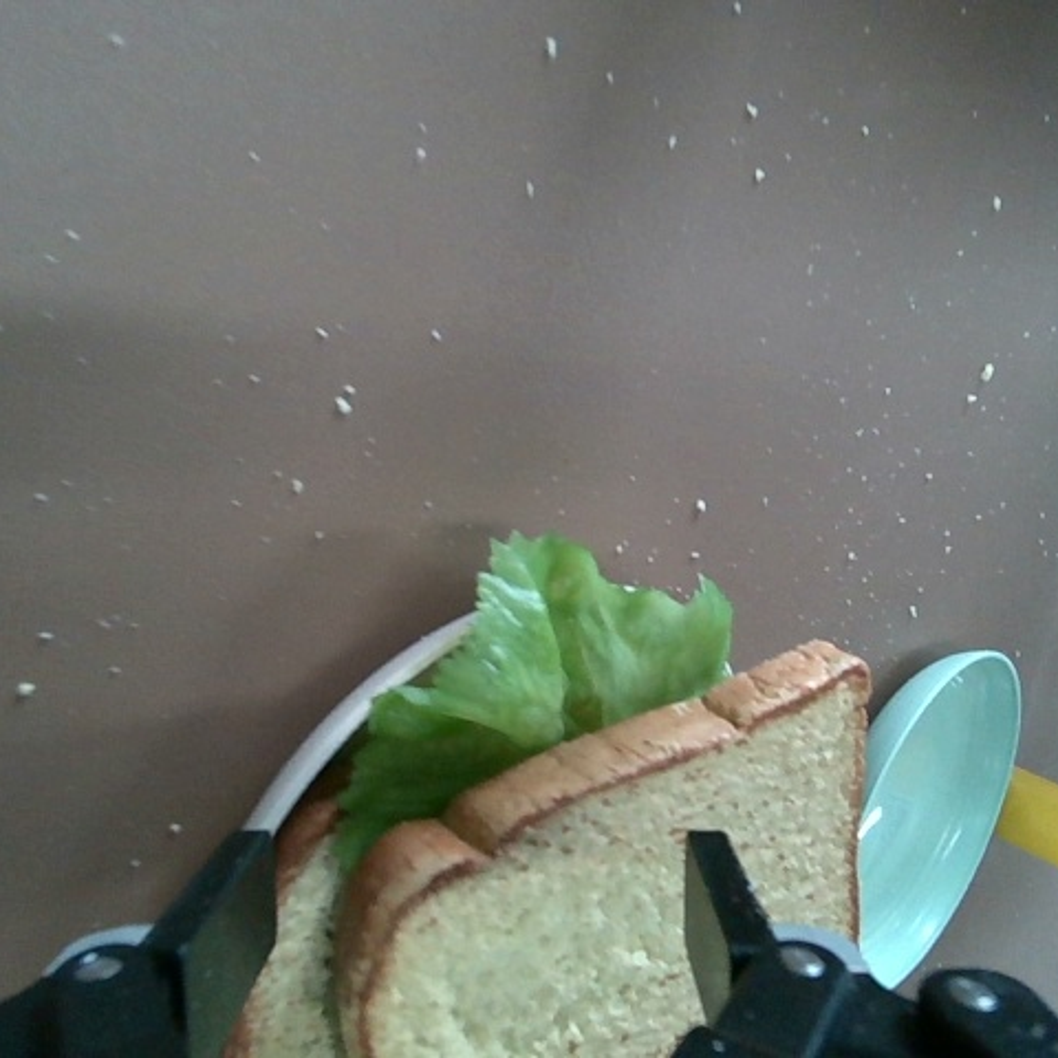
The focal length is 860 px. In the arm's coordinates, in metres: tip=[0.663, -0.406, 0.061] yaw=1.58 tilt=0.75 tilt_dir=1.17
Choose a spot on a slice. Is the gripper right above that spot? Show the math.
Slice: at (510, 926)
Going straight down, the gripper lands at: (376, 770)
Offset right in the picture ≈ 0.016 m
Offset up in the picture ≈ -0.036 m
Picture right, in the arm's axes = (cos(yaw), sin(yaw)) = (cos(1.58), sin(1.58)) = (-0.009, 1.000)
Picture up, in the arm's axes = (-sin(yaw), cos(yaw)) = (-1.000, -0.009)
Move = offset right * picture right + offset up * picture up = 0.016 * (-0.009, 1.000) + (-0.036) * (-1.000, -0.009) = (0.036, 0.016) m
Goal = tip + move = (0.663, -0.406) + (0.036, 0.016) = (0.699, -0.390) m
Length of the move = sqrt(0.036^2 + 0.016^2) = 0.039 m
Lined up (within 0.02 m)? 0.039 >= 0.02, so no
